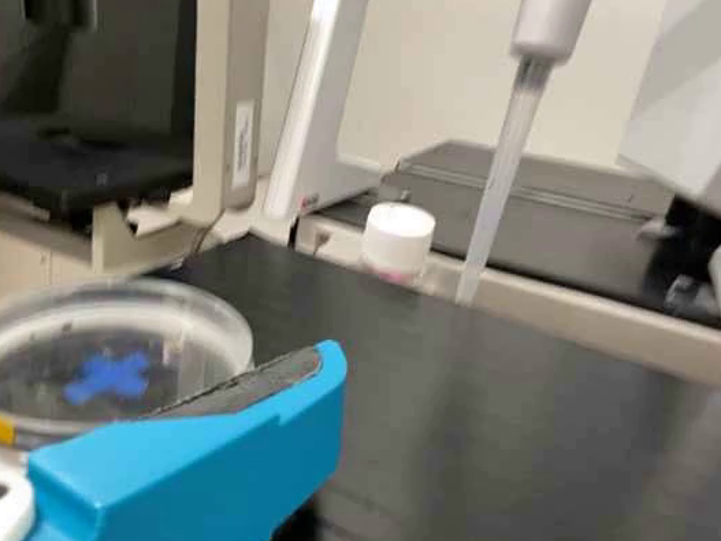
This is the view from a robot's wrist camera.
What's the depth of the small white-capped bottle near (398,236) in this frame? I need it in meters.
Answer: Its depth is about 0.345 meters.
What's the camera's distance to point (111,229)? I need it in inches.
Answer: Depth: 14.7 inches.
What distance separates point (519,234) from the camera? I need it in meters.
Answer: Approximately 0.488 meters.
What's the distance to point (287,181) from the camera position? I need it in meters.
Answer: It's roughly 0.387 meters from the lens.
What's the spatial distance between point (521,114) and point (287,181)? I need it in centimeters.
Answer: It's about 14.4 centimeters.
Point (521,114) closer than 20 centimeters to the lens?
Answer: no
